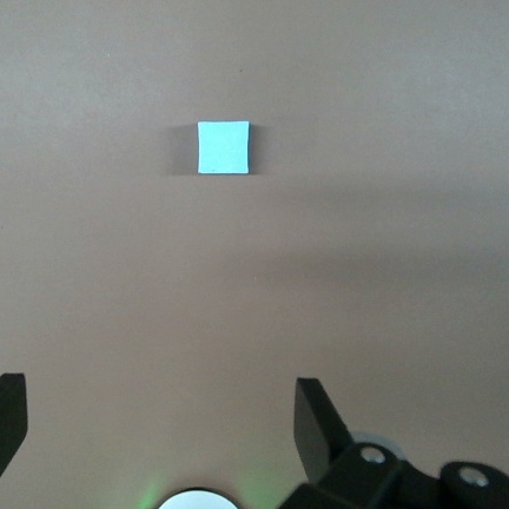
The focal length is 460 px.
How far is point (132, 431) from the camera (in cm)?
67.8
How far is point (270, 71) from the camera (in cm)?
56.9
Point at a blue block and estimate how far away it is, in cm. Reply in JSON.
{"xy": [224, 140], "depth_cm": 53.5}
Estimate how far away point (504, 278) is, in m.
0.607
